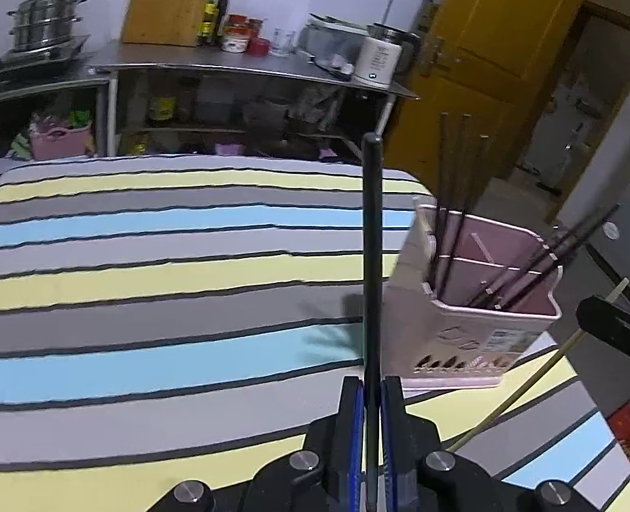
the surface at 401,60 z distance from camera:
1.24 m.
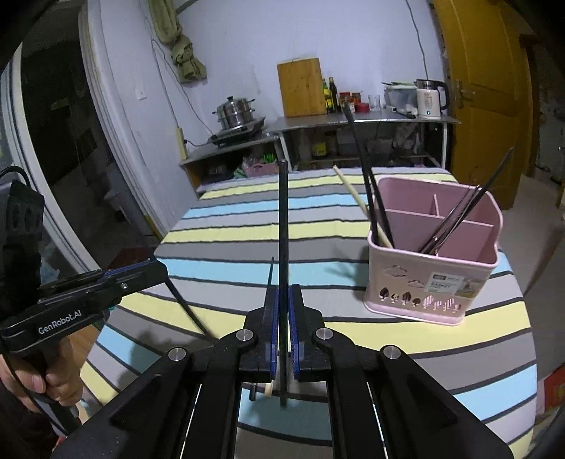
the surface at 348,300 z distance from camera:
0.27 m.
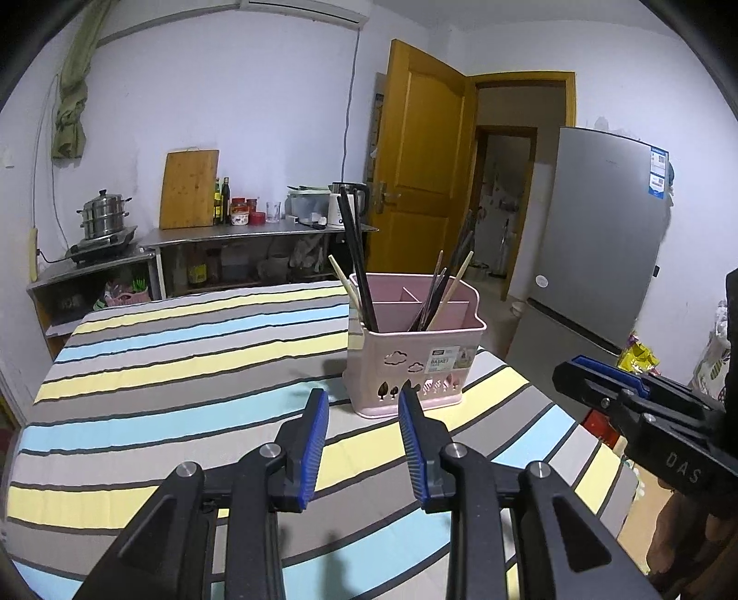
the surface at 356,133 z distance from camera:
1.57 m.
